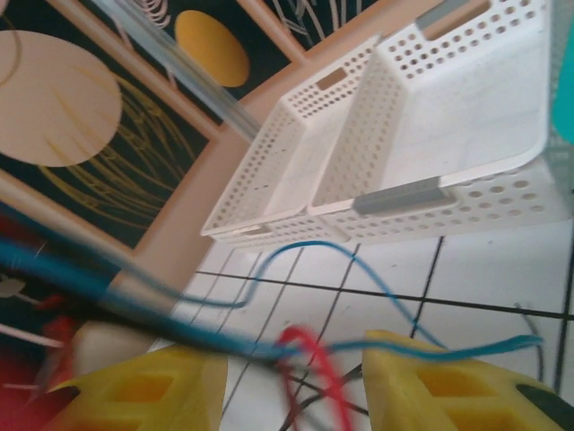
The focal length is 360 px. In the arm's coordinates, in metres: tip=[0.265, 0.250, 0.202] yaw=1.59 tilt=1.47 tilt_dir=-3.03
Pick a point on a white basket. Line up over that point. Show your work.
White basket: pixel (441, 147)
Spot straight below the gripper: below the image
Error right in the image ~ 0.070 m
Error up in the image ~ 0.311 m
Image right, in the arm's axes = (cos(yaw), sin(yaw)) = (cos(1.59), sin(1.59)) = (-0.019, 1.000)
Image up, in the arm's axes = (-sin(yaw), cos(yaw)) = (-1.000, -0.019)
Move = error right * image right + error up * image up = 0.070 * (-0.019, 1.000) + 0.311 * (-1.000, -0.019) = (-0.312, 0.064) m
New position = tip + move = (0.265, 0.250) + (-0.312, 0.064) = (-0.047, 0.314) m
Distance to move = sqrt((-0.312)**2 + 0.064**2) = 0.318 m
Lined up before the move (within 0.02 m)? 0.318 >= 0.02, so no
